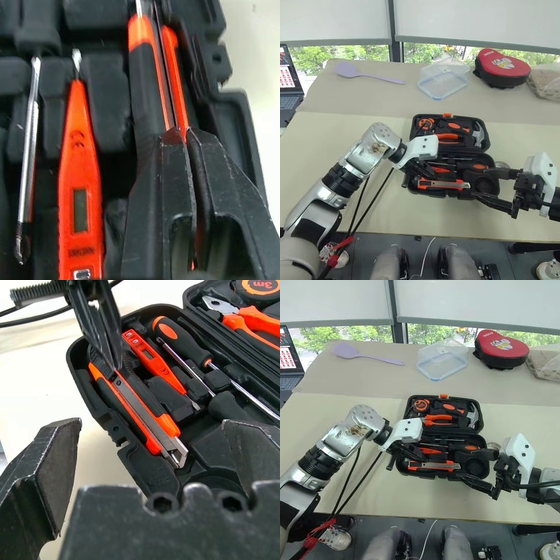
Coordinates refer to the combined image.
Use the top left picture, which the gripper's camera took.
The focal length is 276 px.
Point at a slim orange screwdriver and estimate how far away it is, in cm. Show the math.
Location: (79, 185)
Endpoints: (60, 169), (98, 169)
Apparent span = 98 - 60 = 38 px
Real span ~ 1.5 cm
Distance from the camera = focal length * real span / apparent span = 276 * 1.5 / 38 = 10.9 cm
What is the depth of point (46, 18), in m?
0.139
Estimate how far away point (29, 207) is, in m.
0.107
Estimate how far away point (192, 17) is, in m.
0.150
